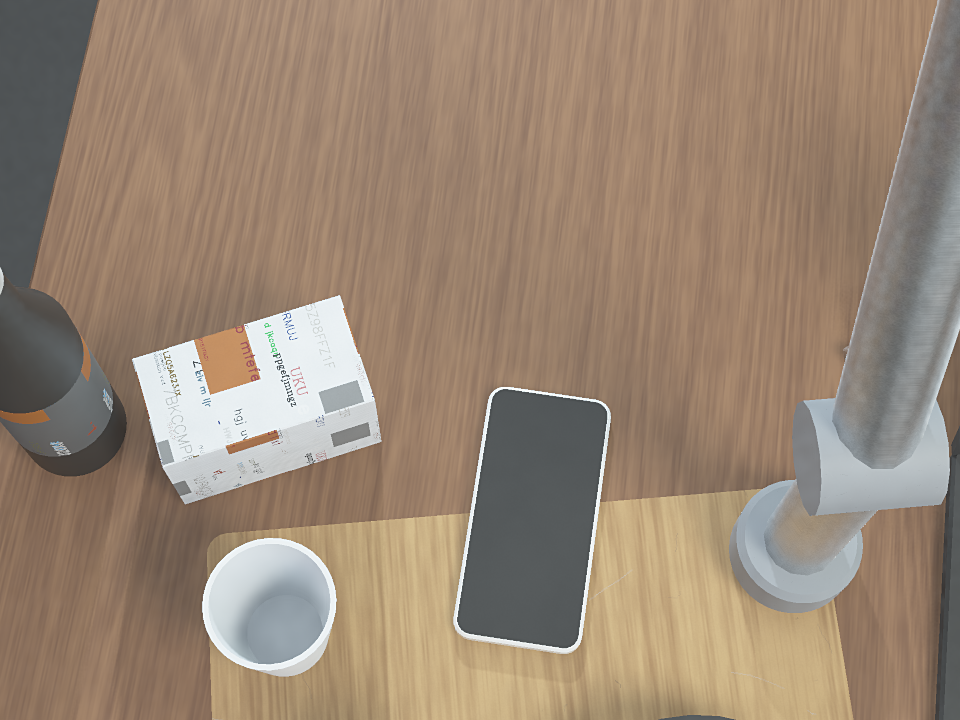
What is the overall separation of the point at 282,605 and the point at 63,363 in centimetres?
19.2

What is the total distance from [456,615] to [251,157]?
0.31 m

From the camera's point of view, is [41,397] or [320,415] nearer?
[41,397]

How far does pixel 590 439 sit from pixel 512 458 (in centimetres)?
4.6

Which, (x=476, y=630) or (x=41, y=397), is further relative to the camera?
(x=476, y=630)

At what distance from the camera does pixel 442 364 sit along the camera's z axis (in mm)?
969

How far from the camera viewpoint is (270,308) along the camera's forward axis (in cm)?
98.1

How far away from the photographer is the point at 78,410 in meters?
0.86

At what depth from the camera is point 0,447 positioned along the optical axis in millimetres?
950

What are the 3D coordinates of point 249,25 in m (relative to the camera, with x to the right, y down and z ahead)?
(-0.147, -0.213, 1.048)

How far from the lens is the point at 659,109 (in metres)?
1.03

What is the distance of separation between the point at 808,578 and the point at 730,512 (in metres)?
0.07

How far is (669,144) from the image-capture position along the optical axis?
102.1cm

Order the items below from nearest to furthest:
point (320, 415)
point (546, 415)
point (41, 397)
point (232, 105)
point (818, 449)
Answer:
point (818, 449), point (41, 397), point (320, 415), point (546, 415), point (232, 105)

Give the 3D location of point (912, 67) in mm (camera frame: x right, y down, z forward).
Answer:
(274, -185, 1041)

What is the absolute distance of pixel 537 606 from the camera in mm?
912

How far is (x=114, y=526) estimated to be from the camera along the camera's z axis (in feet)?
3.06
